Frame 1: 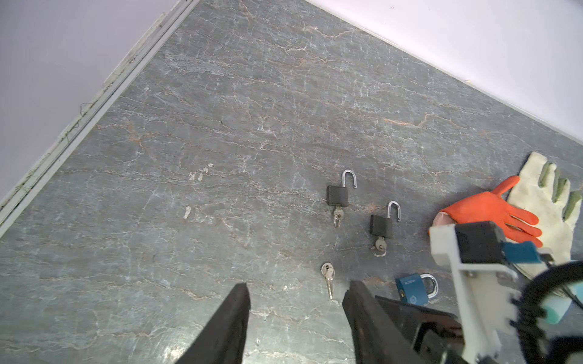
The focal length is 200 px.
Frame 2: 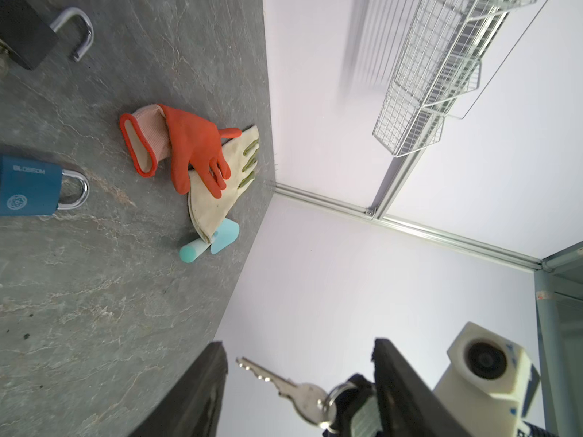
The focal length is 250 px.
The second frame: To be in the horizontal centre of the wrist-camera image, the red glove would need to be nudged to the right.
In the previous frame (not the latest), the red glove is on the right.
